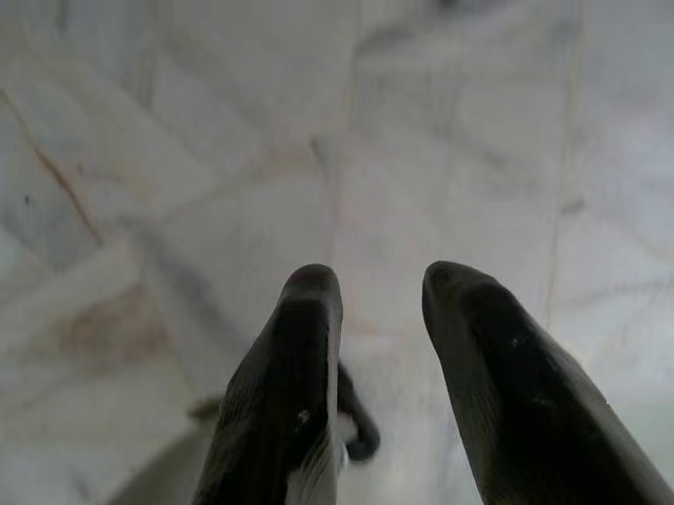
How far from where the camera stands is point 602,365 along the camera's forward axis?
1.958 feet

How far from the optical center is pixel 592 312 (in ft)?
1.98

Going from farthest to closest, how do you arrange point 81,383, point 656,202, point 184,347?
1. point 81,383
2. point 184,347
3. point 656,202

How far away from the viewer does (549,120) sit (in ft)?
2.06

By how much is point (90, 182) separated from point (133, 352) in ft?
1.14

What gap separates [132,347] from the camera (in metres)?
0.73

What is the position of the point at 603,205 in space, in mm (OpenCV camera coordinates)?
(384, -61, 609)

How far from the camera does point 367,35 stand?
0.70 meters

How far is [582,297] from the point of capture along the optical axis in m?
0.61

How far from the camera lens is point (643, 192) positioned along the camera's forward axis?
1.977 feet

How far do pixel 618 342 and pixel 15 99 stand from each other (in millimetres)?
1167

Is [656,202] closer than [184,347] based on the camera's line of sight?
Yes

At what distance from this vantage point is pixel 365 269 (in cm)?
64.8

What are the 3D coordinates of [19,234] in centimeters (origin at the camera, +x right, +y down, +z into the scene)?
(-62.7, -2.8, 82.8)

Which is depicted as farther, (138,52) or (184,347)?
(138,52)

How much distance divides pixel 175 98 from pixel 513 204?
651mm

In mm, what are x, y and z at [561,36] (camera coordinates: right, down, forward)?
(336, -319, 633)

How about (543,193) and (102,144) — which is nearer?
(543,193)

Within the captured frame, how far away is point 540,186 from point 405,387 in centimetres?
35.8

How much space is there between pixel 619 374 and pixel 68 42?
3.737ft

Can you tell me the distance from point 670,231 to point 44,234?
1.06 meters

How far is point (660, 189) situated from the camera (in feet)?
1.97

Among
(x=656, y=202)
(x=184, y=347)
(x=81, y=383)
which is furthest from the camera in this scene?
(x=81, y=383)
